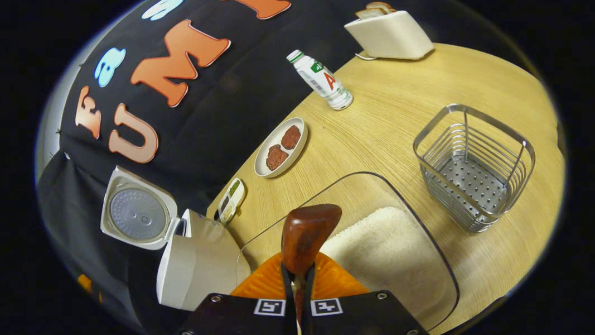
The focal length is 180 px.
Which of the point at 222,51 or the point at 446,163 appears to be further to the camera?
the point at 222,51

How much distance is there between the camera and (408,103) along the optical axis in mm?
270

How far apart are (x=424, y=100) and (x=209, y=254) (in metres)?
0.508

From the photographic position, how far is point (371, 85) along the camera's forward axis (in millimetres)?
385

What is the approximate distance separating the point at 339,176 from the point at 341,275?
233 millimetres

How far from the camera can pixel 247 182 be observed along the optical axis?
60.5cm

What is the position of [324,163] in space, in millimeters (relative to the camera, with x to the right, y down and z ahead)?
(56, -10, 362)

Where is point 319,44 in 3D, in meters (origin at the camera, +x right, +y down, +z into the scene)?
(0.091, -0.565, 0.556)

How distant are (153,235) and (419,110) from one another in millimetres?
756

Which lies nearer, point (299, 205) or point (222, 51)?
point (299, 205)

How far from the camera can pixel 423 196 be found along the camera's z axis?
0.180m

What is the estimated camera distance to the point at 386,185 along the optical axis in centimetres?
22.9

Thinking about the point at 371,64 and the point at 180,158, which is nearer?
the point at 371,64

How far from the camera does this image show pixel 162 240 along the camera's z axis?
391mm

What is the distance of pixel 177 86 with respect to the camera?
516 millimetres

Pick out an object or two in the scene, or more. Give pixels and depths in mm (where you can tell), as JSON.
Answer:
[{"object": "wooden spoon", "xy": [306, 234], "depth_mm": 84}, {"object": "clear container", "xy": [428, 247]}]

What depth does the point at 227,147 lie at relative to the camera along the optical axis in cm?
77.1

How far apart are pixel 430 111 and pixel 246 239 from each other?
51.8 cm
